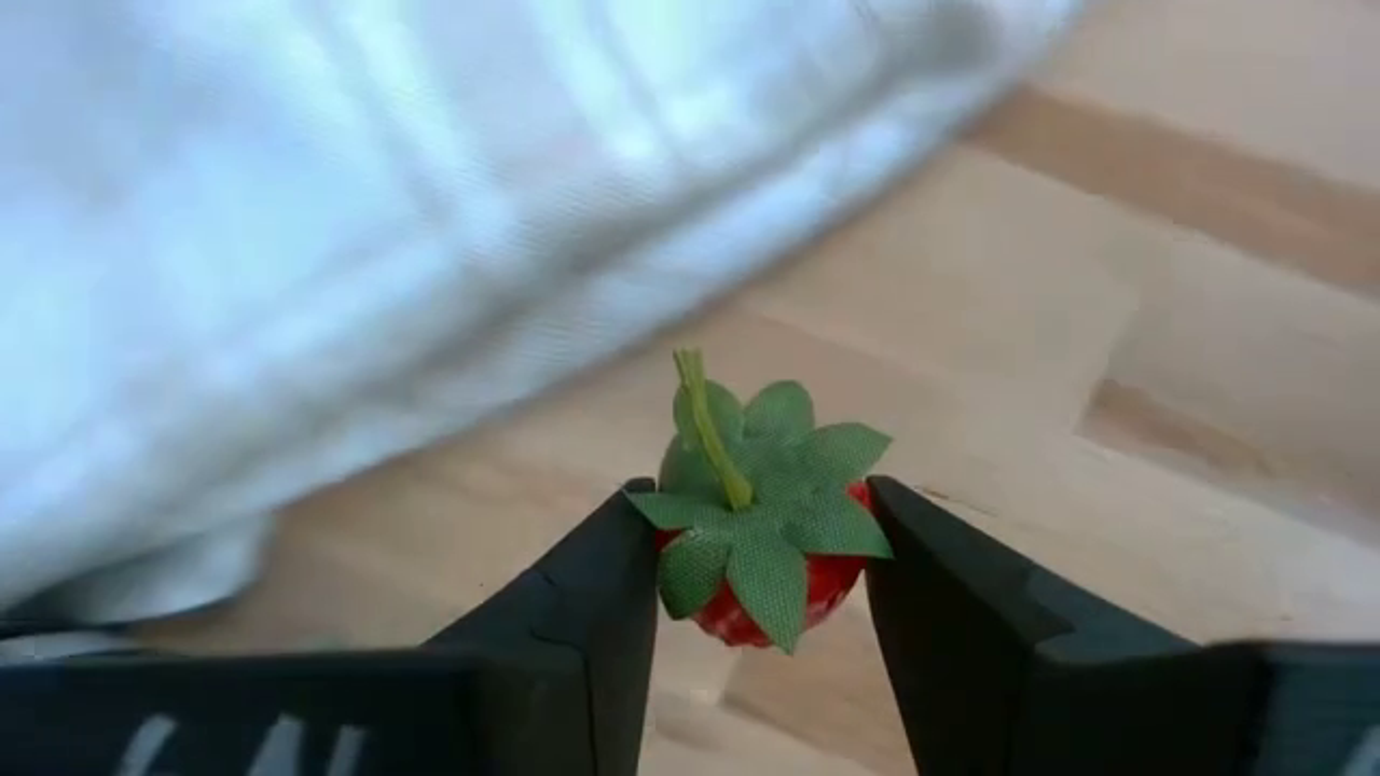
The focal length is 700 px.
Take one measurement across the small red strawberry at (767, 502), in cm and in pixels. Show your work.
Real size ≈ 4.0 cm
Edge pixels: (724, 641), (804, 386)
Size in pixels = sqrt((804 - 724)^2 + (641 - 386)^2) = 267 px
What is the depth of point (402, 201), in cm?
11.1
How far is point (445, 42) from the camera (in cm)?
11.0
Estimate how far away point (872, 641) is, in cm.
15.6
